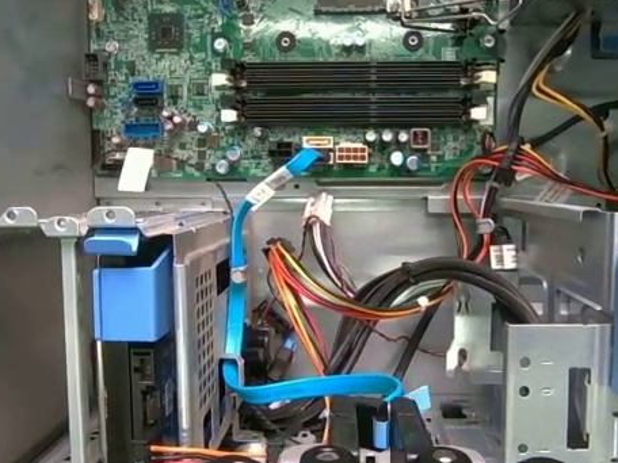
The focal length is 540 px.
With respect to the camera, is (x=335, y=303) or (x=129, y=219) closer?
(x=129, y=219)

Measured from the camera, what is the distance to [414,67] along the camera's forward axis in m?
0.307

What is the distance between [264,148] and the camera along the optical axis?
0.323 metres

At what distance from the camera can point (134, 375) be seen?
0.656 feet

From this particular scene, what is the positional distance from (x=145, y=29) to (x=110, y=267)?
0.190 m

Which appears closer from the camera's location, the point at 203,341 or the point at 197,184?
the point at 203,341

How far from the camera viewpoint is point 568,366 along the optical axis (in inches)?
6.94

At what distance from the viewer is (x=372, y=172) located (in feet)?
1.049

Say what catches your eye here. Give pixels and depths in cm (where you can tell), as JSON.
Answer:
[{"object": "thin blue cable", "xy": [235, 295]}, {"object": "motherboard", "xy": [308, 23], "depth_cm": 31.5}]

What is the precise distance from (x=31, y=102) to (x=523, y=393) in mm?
267

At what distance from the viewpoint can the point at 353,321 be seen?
291mm

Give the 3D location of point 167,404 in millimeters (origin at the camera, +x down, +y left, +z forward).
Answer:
(65, 53, 205)

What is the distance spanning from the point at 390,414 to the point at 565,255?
0.365 feet

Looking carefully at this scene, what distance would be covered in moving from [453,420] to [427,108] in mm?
190

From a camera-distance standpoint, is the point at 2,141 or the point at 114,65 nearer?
the point at 2,141

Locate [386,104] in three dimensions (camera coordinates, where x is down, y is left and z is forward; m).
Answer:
(-0.074, -0.046, 0.310)

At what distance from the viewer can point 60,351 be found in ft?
1.005

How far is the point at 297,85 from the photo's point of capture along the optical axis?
12.37 inches
